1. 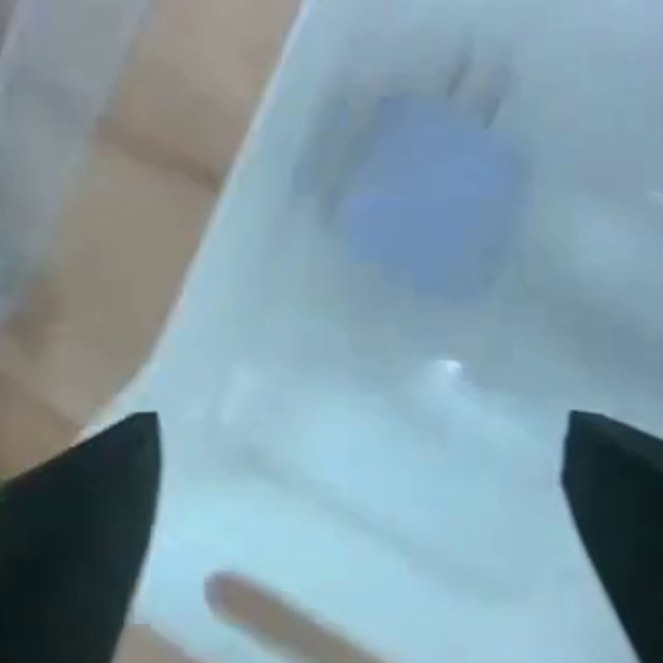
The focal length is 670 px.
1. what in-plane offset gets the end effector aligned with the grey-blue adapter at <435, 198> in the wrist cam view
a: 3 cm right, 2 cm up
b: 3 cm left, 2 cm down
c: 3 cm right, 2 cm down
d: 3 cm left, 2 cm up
a
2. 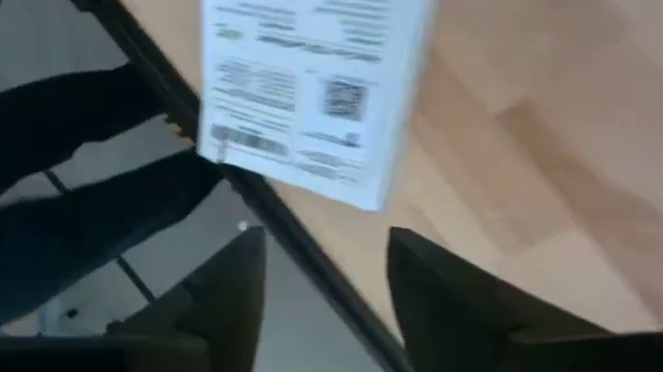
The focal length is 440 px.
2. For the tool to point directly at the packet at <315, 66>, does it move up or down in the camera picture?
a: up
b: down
a
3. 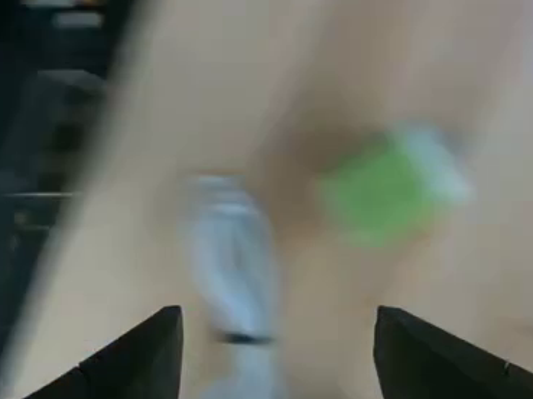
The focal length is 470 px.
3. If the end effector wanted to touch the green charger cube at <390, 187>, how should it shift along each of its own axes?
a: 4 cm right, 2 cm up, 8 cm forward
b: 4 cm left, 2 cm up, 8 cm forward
a
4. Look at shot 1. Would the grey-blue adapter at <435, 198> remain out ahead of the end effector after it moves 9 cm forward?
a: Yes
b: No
a
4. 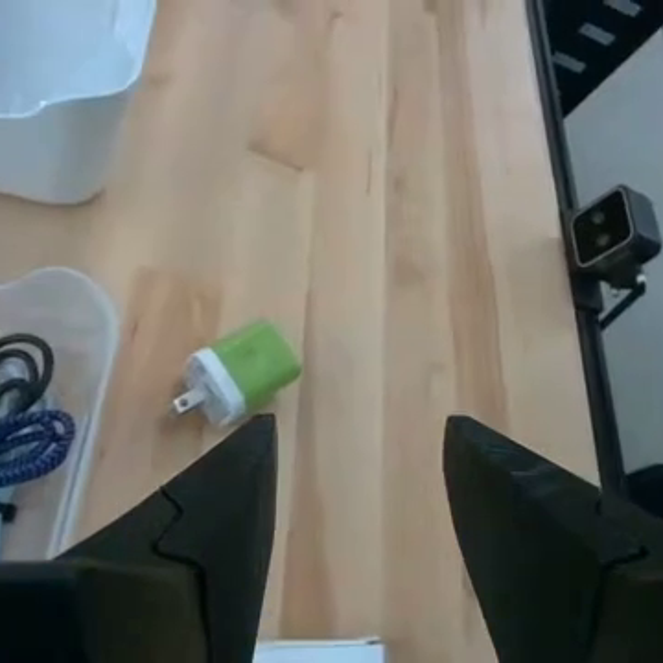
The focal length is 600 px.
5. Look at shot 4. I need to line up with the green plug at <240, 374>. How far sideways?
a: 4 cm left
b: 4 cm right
a
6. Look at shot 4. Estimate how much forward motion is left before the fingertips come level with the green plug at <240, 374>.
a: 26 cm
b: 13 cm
b
